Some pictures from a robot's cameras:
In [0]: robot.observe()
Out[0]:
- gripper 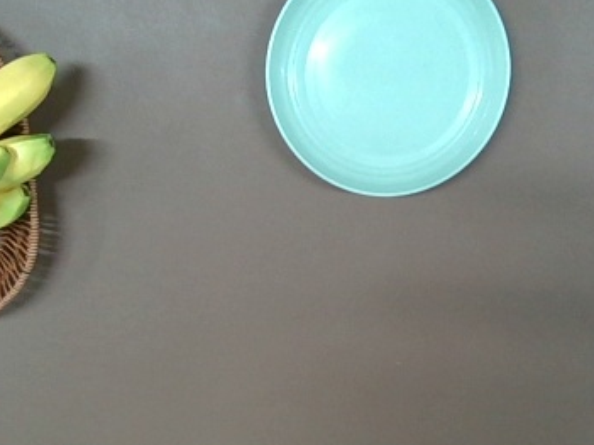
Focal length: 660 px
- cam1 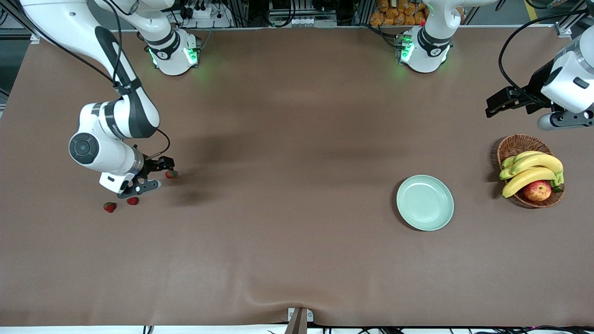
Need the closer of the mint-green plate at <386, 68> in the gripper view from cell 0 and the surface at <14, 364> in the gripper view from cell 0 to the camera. mint-green plate at <386, 68> in the gripper view from cell 0
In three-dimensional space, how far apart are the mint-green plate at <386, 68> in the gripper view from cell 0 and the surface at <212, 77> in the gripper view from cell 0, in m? 0.149
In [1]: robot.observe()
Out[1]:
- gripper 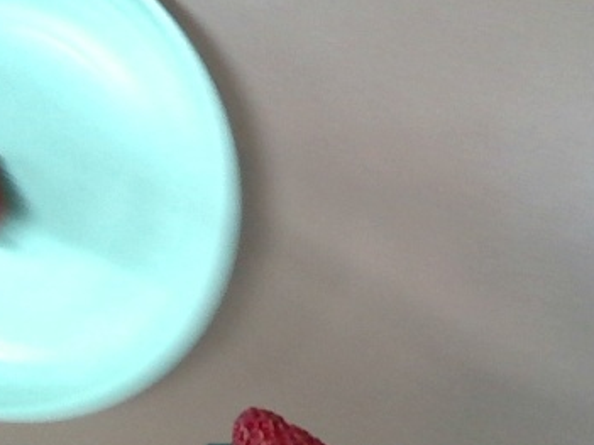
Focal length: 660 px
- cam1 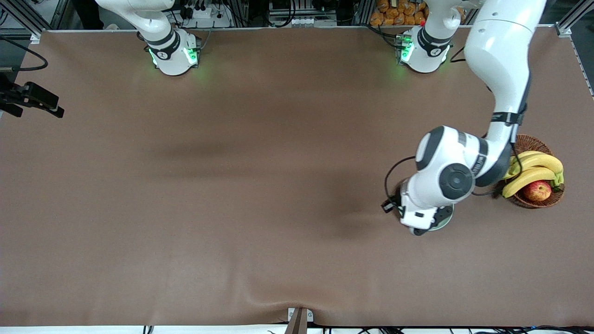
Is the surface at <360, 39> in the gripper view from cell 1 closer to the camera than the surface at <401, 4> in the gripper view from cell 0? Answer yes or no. Yes.
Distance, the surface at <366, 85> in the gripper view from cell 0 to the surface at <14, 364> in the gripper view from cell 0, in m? 0.427
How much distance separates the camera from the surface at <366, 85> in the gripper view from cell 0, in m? 0.560
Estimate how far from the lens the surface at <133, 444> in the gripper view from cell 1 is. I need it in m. 0.308
